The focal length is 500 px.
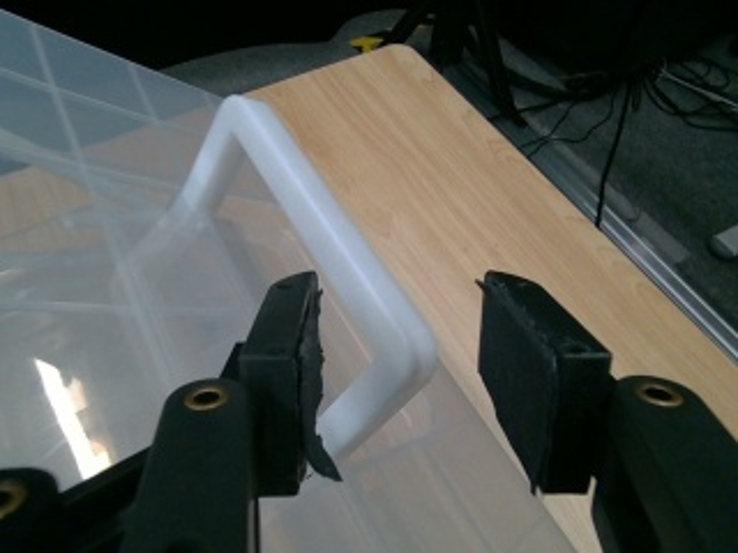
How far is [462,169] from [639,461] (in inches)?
19.04

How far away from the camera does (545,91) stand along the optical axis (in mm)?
1564

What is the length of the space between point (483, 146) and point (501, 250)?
13.7 cm

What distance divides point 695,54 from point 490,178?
1736 mm

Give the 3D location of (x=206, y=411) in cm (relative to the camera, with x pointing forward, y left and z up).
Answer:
(6.4, 2.1, -1.8)

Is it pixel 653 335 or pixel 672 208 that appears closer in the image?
pixel 653 335

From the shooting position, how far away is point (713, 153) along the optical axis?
4.932 ft

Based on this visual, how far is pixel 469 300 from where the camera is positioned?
43.9cm

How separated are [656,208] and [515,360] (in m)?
1.511

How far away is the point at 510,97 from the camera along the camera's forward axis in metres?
1.494

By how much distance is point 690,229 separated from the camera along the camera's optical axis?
1344mm

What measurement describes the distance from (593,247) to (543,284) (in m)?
0.071

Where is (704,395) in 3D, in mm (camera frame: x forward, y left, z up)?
(405, -270, -96)

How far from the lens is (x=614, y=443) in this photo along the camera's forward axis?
0.070m

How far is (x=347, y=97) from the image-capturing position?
573mm

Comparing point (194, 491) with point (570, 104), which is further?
point (570, 104)

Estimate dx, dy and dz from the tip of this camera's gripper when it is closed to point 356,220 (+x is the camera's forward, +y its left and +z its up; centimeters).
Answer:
(36.7, 1.9, 6.2)

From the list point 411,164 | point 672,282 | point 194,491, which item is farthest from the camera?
point 672,282

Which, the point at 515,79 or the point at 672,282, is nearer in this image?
the point at 672,282

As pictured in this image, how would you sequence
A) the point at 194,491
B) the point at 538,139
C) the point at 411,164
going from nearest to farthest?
the point at 194,491 → the point at 411,164 → the point at 538,139

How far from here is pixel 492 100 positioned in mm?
1558

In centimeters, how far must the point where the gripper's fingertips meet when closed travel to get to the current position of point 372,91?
52.0

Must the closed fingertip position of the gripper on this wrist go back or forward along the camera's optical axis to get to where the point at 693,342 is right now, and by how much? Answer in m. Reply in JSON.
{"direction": "forward", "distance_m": 0.318}

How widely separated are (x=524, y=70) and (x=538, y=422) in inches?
67.83

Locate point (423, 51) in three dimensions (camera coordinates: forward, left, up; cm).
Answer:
(166.7, -18.0, 74.8)

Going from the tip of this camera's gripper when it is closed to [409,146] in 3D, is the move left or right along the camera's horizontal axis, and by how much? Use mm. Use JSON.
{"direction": "right", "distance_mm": 36}

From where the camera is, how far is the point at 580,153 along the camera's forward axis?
147.4 centimetres
